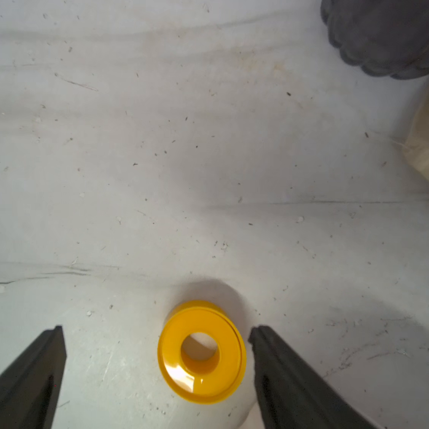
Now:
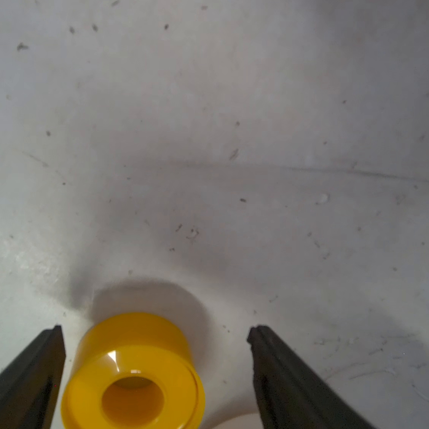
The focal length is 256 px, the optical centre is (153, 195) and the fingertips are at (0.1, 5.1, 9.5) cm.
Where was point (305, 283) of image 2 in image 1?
[305, 276]
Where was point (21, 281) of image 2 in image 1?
[132, 280]
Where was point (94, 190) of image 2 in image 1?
[168, 226]
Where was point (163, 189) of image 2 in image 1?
[204, 221]
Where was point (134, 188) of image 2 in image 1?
[189, 222]
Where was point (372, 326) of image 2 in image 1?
[370, 309]
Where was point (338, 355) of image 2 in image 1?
[350, 336]
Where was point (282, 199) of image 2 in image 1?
[274, 221]
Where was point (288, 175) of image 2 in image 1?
[274, 207]
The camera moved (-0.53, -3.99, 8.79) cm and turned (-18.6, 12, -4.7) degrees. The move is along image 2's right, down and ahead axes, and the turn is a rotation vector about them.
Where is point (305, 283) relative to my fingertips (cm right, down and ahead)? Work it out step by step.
In image 1: (305, 276)
Lens distortion: small
Without the rotation = (305, 276) rotated by (18.6, -12, 4.7) degrees = (231, 195)
Shift in y = 195 - 283 = -88 px
Pixels from centre = 195 - 195 = 0 px
Depth = (focal length · move down - pixels from centre · move ahead) / shift = (256 · (-3.99) - 0 · 8.79) / (-88) = (-1021.44 - 0) / (-88) = -1021.44 / (-88) = 11.6 cm
Right of the camera ≈ 6.9 cm
Down from the camera ≈ 3.7 cm
Offset = (right, down, depth) - fingertips = (6.9, 3.7, 11.6) - (0.1, 5.1, 9.5) = (6.8, -1.4, 2.1) cm
Between the fingers? no
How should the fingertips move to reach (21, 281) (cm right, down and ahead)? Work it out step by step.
In image 1: (132, 280)
Lens distortion: small
Without the rotation = (132, 280) rotated by (18.6, -12, 4.7) degrees = (75, 191)
Shift in y = 191 - 281 = -90 px
Pixels from centre = 191 - 195 = -4 px
Depth = (focal length · move down - pixels from centre · move ahead) / shift = (256 · (-3.99) - (-4) · 8.79) / (-90) = (-1021.44 - (-35.16)) / (-90) = -986.28 / (-90) = 11.0 cm
Right of the camera ≈ -5.7 cm
Down from the camera ≈ 3.4 cm
Offset = (right, down, depth) - fingertips = (-5.7, 3.4, 11.0) - (0.1, 5.1, 9.5) = (-5.8, -1.7, 1.5) cm
Between the fingers? no
